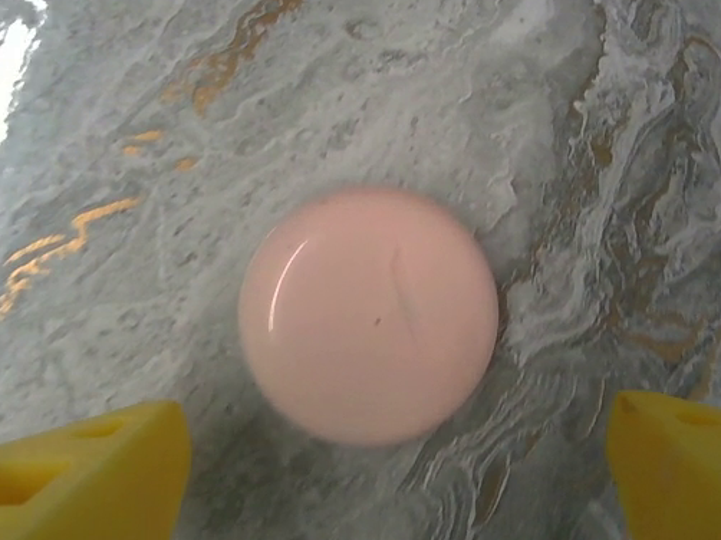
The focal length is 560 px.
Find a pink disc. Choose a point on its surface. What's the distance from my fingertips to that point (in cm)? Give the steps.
Where the fingertips would meet: pixel (396, 421), depth ≈ 9.3 cm
Pink disc: pixel (369, 315), depth ≈ 10.1 cm
Forward = object depth − fingertip depth = 10.1 − 9.3 = 0.8 cm
Right of the fingertips ≈ -0.5 cm
Down from the fingertips ≈ -1.6 cm
Straight-line distance = √(forward² + right² + down²) = √(0.8² + (-0.5)² + (-1.6)²) = 1.9 cm
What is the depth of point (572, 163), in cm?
13.0
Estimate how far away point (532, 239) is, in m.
0.13
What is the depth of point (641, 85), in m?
0.13
